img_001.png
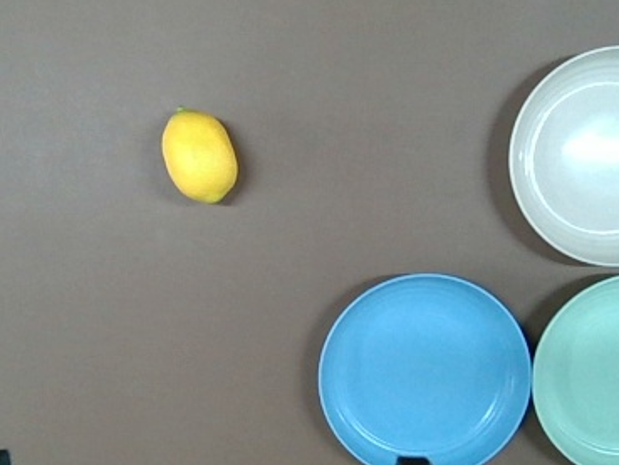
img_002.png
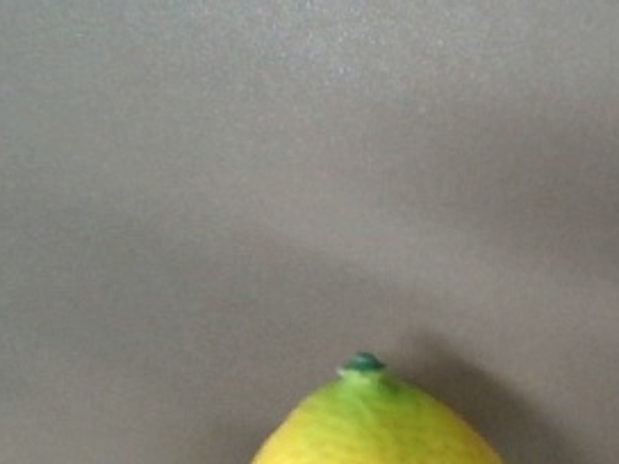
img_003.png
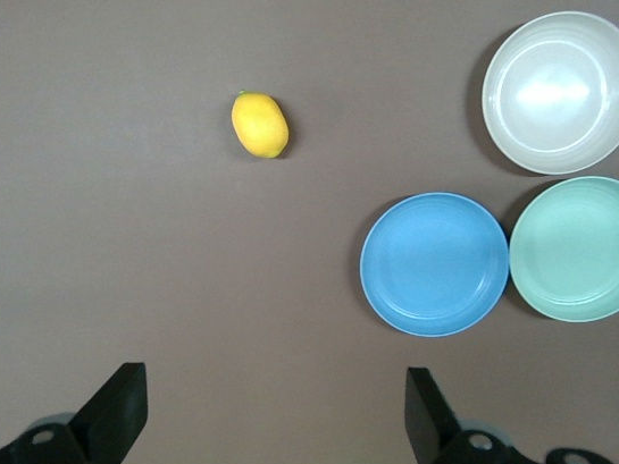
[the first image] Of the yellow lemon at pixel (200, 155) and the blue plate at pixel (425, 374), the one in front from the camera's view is the yellow lemon.
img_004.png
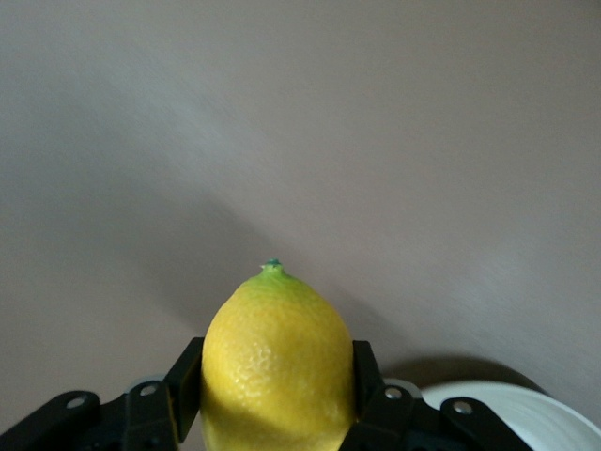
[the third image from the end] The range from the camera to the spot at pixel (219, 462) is 223 millimetres.
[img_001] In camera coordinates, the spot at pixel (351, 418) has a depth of 633 millimetres.
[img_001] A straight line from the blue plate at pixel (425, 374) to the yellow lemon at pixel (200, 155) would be 300 millimetres long.
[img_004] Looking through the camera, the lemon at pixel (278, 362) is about 127 millimetres away.
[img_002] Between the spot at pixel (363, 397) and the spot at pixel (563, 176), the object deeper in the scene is the spot at pixel (563, 176).
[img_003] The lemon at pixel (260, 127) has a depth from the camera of 515 millimetres.
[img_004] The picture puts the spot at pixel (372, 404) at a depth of 109 millimetres.
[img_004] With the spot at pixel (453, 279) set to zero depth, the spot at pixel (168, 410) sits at -133 millimetres.
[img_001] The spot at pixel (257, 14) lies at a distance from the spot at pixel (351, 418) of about 396 millimetres.
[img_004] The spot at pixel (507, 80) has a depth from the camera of 235 millimetres.
